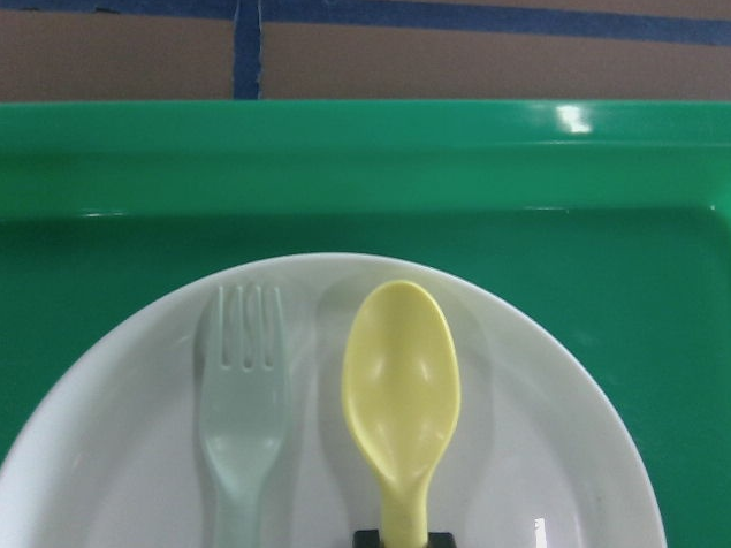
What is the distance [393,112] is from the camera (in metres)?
0.15

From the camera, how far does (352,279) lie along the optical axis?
161 millimetres

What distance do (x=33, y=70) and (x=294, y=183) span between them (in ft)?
0.32

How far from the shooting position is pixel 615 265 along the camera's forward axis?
18.1cm

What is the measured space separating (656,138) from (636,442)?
9.6 centimetres

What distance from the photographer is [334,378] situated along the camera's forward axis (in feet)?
0.54

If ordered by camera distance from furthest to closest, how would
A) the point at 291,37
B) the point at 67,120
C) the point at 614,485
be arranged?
the point at 291,37, the point at 614,485, the point at 67,120

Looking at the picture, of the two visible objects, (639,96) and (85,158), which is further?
(639,96)

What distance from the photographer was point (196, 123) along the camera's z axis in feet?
0.47

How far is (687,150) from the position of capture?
15.9 centimetres

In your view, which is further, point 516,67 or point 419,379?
point 516,67

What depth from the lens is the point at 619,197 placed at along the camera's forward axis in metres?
0.18

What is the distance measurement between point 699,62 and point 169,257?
7.93 inches

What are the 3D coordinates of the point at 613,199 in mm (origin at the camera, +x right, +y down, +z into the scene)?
(84, -25, 181)

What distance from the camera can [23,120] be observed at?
13.8 centimetres

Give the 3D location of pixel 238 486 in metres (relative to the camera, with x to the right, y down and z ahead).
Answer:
(-0.037, 0.062, 0.157)

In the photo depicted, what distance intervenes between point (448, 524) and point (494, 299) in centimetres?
6.9

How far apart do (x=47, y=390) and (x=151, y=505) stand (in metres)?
0.05

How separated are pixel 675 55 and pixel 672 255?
3.00 inches

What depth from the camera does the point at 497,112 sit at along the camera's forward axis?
15.0 cm

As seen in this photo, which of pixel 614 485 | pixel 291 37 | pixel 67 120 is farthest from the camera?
pixel 291 37

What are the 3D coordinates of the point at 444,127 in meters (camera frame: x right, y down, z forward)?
(0.022, -0.041, 0.149)
